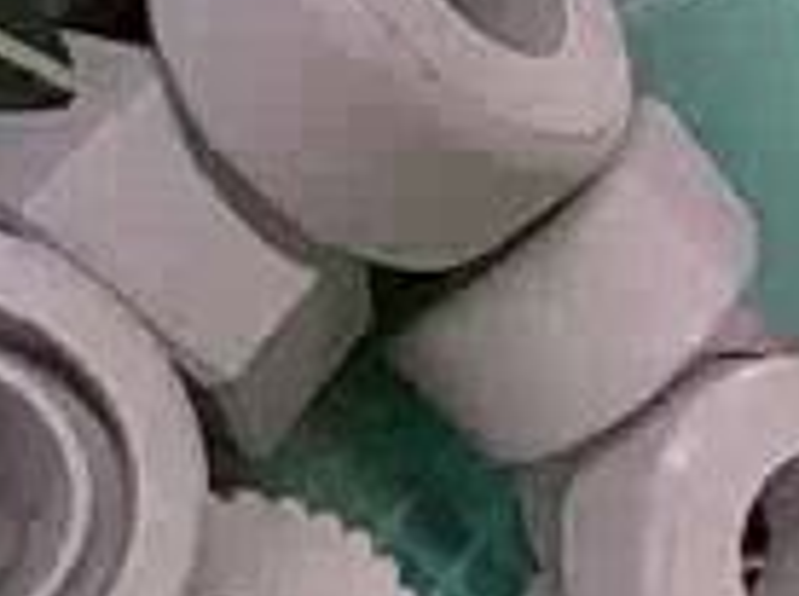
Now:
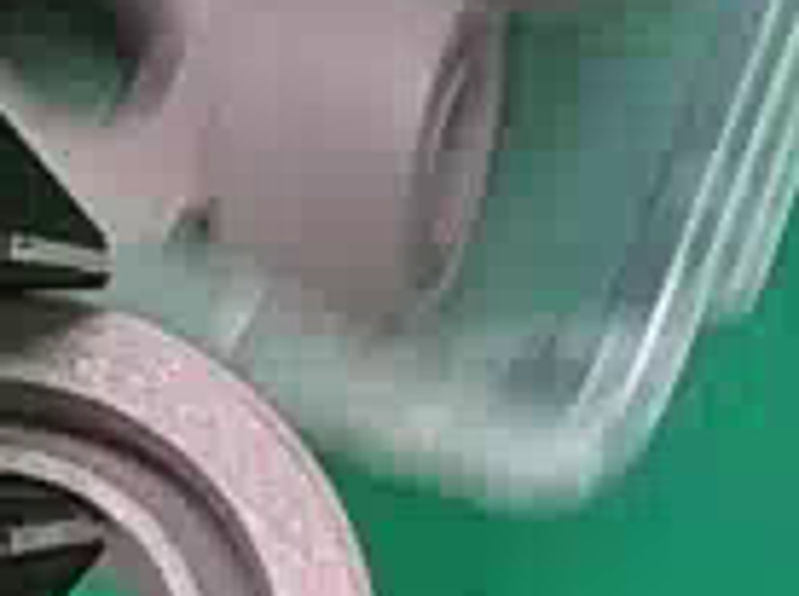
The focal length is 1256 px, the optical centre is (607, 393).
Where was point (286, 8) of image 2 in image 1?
out of view
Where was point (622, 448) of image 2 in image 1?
out of view
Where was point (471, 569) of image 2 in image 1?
out of view
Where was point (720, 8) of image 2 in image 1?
out of view
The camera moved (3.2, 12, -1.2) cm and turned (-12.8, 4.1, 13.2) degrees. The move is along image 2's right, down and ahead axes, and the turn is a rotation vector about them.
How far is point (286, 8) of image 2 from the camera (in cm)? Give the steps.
Match in image 1: out of view, so can't triangulate
Depth by eye ≈ 30.5 cm
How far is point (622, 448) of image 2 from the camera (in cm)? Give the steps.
Match in image 1: out of view, so can't triangulate
Depth by eye ≈ 29.7 cm
